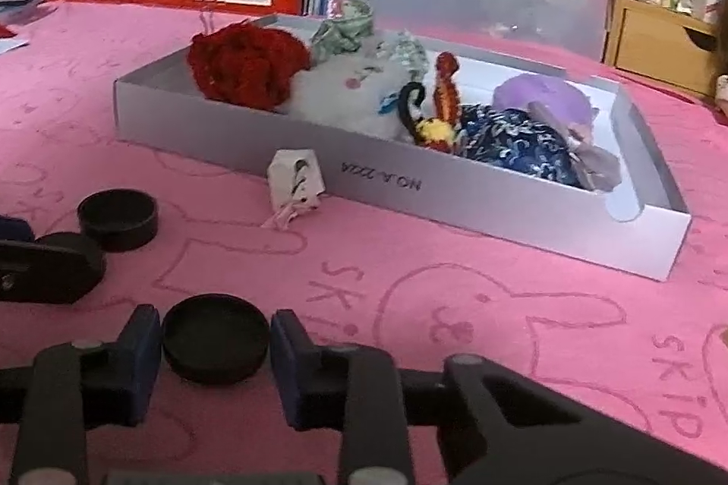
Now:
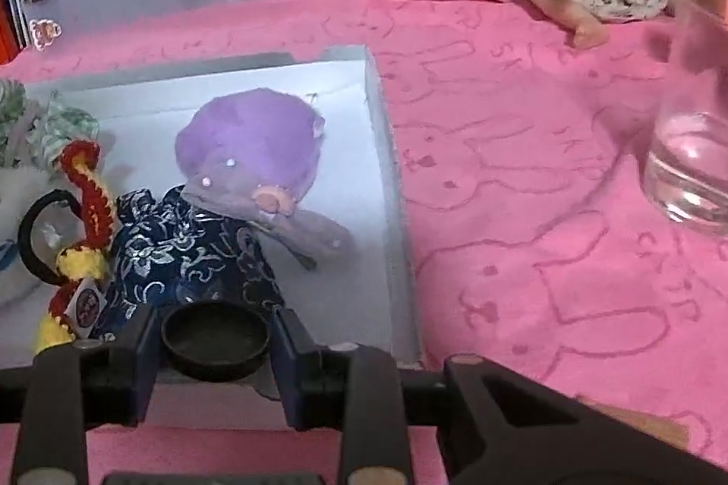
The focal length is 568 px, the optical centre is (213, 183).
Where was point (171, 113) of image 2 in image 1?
[470, 85]
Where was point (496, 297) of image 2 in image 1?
[702, 243]
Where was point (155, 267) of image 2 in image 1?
[520, 134]
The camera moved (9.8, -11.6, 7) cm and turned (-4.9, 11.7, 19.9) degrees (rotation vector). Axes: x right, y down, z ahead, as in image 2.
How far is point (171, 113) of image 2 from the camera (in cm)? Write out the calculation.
Match in image 1: (470, 85)
Lens distortion: too large to triangulate
Depth: about 35.2 cm
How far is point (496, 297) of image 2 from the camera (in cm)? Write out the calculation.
Match in image 1: (702, 243)
Lens distortion: too large to triangulate
Depth: about 19.8 cm
